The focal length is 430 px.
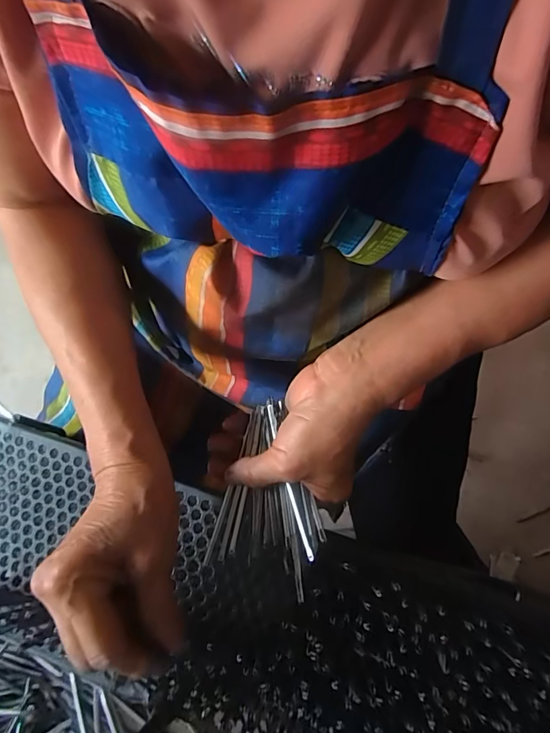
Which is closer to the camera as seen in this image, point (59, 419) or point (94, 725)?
point (94, 725)

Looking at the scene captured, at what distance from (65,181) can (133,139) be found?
8.2cm

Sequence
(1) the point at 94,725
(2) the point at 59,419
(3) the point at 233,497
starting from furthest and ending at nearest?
(2) the point at 59,419 > (1) the point at 94,725 > (3) the point at 233,497

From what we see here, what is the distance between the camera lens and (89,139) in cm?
21.1

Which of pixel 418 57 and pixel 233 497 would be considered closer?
pixel 418 57

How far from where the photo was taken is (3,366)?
3.541 ft

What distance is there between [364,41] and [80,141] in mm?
146

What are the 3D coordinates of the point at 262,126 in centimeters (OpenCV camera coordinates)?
(-0.4, -8.4, 14.7)

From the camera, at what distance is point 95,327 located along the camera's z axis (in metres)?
0.303

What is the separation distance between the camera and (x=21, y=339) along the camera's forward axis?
1105 mm

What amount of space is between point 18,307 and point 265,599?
1096 mm

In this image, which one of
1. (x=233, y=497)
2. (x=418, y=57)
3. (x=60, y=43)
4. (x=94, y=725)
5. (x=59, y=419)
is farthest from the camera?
(x=59, y=419)

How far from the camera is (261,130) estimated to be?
14.9 cm

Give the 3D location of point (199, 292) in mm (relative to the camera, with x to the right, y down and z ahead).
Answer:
(-53, -53, 301)

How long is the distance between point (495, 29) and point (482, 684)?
0.337 metres

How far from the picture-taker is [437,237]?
217mm

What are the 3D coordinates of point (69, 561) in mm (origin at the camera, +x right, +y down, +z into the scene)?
(-111, 105, 238)

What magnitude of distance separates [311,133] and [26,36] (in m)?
0.130

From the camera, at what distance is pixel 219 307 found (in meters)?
0.296

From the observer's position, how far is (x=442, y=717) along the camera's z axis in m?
0.266

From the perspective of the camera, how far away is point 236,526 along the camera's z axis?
1.034ft

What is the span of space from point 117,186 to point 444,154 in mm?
165

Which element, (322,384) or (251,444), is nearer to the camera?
(322,384)
